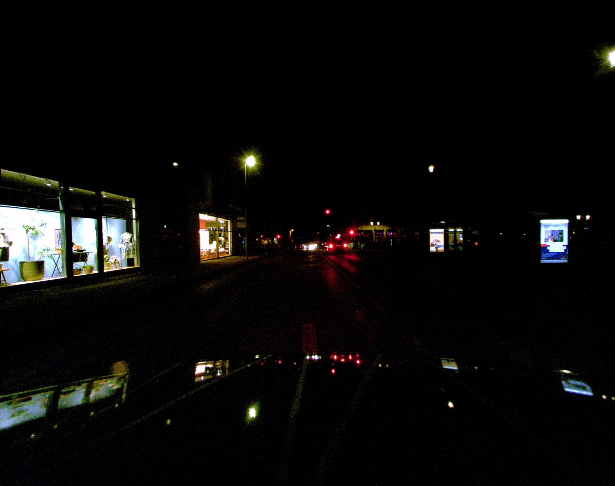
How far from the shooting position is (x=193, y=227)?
14707 millimetres

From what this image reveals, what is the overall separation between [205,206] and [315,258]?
33.9 ft

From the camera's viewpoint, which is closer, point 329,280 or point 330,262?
point 329,280

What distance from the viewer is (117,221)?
11.2m

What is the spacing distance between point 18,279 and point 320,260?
48.5ft

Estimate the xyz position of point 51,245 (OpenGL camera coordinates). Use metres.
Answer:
(-9.01, 0.01, -7.56)

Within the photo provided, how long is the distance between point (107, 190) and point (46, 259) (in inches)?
124

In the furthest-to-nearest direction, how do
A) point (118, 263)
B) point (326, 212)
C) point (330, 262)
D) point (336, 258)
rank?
point (326, 212)
point (336, 258)
point (330, 262)
point (118, 263)

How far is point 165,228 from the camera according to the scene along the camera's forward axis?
46.9ft

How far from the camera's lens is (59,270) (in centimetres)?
779

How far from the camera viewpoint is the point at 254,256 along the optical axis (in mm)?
22462

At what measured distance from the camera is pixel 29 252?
22.8 feet

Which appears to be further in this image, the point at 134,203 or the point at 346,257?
the point at 346,257

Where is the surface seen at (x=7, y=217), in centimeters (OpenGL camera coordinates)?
(-910, 85, -654)

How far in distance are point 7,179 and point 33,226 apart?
1.56 meters

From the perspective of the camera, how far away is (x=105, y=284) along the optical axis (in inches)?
316

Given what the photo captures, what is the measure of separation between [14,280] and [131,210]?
4389 millimetres

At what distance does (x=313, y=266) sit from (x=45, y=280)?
36.8ft

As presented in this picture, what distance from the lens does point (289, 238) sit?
2569 inches

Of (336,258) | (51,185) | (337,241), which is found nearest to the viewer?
(51,185)

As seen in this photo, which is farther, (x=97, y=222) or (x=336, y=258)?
(x=336, y=258)

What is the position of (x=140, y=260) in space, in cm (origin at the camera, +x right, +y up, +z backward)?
(-807, -72, -1038)

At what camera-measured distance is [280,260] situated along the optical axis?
18.8 metres
